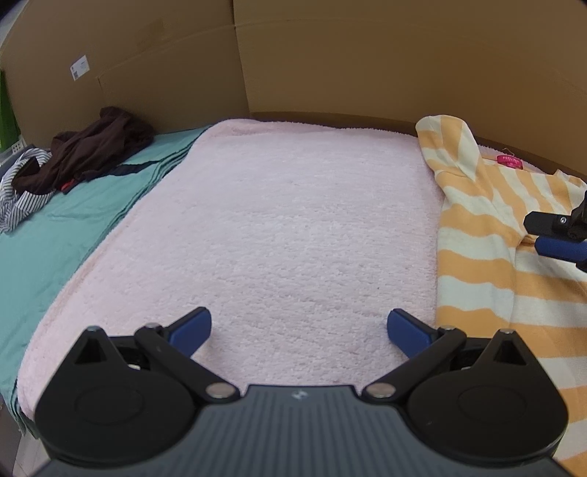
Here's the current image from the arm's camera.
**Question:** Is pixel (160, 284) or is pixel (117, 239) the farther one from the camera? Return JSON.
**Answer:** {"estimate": "pixel (117, 239)"}

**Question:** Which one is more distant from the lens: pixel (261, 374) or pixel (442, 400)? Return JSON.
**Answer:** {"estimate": "pixel (261, 374)"}

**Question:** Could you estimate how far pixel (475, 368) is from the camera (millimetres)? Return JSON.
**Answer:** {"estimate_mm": 62}

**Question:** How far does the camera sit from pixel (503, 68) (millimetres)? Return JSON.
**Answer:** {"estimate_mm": 227}

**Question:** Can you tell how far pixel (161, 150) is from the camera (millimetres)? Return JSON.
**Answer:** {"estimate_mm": 390}

